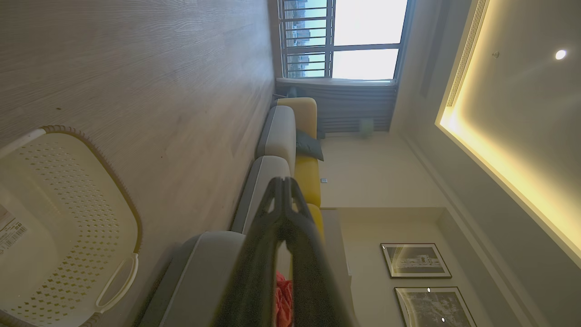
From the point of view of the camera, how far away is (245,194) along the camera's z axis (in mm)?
1617

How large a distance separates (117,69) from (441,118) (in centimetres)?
395.2

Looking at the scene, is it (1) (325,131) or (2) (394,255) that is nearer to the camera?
(2) (394,255)

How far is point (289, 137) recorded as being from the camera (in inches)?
93.67

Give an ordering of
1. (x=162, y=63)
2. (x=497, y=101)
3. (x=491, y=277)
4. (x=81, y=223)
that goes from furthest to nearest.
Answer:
(x=497, y=101) → (x=491, y=277) → (x=162, y=63) → (x=81, y=223)

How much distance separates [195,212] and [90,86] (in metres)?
0.657

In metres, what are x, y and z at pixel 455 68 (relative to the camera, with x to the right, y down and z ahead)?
(2.364, -1.236, 3.048)

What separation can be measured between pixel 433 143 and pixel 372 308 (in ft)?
8.766

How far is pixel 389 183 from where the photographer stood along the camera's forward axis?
124.90 inches

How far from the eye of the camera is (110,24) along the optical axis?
569 millimetres

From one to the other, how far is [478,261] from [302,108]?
280.1cm

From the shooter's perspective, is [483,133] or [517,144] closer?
[517,144]

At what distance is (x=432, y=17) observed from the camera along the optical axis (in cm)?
348.9

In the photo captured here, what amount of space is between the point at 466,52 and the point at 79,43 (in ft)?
13.029

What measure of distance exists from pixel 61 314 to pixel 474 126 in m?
4.025

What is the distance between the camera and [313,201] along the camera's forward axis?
2.390m

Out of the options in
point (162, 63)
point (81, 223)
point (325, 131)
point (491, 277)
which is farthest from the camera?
point (325, 131)

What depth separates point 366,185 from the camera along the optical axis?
10.270 ft

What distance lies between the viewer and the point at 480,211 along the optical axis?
8.572 ft

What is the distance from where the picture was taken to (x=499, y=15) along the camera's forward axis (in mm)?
2486

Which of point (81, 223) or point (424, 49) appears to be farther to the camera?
point (424, 49)

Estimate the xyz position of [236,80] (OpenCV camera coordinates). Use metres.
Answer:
(-0.386, -0.562, 1.645)

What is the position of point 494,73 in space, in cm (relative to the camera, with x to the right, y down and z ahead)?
(257.9, -102.8, 264.5)
